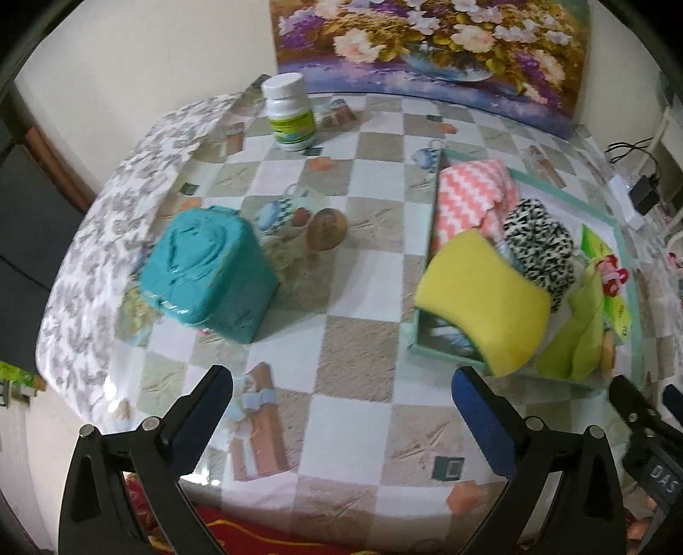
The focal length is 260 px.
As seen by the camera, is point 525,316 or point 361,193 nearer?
point 525,316

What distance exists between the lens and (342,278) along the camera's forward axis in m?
0.237

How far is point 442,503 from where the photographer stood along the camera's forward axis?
144 mm

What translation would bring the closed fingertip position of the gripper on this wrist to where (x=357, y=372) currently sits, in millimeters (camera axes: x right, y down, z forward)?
(14, 28, 72)

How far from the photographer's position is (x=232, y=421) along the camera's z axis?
190mm

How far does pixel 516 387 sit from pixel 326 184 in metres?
0.290

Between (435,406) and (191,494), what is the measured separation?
235 mm

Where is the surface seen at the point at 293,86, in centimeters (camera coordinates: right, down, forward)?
(-5.3, -23.9, 23.0)

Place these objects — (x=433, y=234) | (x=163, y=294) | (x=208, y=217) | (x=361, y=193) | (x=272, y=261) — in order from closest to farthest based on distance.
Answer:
(x=163, y=294) → (x=208, y=217) → (x=433, y=234) → (x=272, y=261) → (x=361, y=193)

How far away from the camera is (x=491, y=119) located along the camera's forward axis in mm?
333

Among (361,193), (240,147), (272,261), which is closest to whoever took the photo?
(272,261)

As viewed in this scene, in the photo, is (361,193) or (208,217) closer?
(208,217)

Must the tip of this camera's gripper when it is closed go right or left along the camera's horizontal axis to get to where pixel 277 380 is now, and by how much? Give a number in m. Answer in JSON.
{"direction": "left", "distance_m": 0.052}

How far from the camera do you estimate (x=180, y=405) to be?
2.83 inches

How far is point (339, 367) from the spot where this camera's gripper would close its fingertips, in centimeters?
7.9

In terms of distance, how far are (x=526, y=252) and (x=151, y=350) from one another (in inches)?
14.76

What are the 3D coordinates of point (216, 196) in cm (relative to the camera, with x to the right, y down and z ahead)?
(-16.1, -12.5, 29.6)

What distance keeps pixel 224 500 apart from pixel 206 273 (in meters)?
0.191

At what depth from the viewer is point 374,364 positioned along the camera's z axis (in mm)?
204

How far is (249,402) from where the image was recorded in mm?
198

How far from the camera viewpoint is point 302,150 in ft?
1.042

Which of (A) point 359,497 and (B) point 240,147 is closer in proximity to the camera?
(A) point 359,497

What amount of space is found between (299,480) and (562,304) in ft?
0.985

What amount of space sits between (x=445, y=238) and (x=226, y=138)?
1.206 ft

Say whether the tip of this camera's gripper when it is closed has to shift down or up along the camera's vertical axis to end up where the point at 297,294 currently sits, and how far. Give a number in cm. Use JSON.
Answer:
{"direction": "up", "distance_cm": 3.4}

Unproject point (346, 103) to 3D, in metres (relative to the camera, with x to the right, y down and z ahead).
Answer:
(0.011, -0.325, 0.365)

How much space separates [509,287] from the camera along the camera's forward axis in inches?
6.21
